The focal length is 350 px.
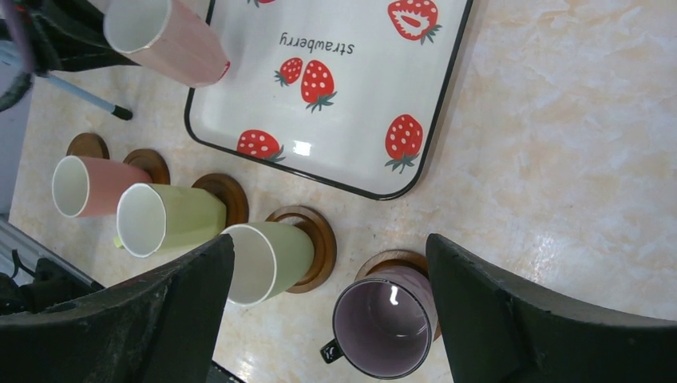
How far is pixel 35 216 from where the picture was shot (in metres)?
0.68

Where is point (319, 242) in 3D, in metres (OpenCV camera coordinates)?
(-0.023, 0.058, 0.418)

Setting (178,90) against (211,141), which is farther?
(178,90)

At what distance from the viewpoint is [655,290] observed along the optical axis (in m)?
0.30

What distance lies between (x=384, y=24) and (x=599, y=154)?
0.26 metres

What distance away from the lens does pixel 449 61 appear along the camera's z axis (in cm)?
35.6

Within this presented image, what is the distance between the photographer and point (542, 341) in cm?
6.6

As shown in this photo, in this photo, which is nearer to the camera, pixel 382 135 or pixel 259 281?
pixel 259 281

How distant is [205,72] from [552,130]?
38.1 centimetres

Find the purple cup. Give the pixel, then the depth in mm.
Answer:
(384, 326), 381 mm

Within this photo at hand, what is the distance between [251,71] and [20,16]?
0.24 meters

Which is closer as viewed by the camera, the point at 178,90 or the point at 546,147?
the point at 546,147

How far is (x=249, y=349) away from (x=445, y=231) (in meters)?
0.31

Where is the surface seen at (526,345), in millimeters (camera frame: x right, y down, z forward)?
(39, 32, 72)

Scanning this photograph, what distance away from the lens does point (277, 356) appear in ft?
1.49

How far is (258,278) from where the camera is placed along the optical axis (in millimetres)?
373

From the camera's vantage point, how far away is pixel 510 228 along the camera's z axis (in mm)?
347

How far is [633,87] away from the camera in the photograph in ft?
1.01
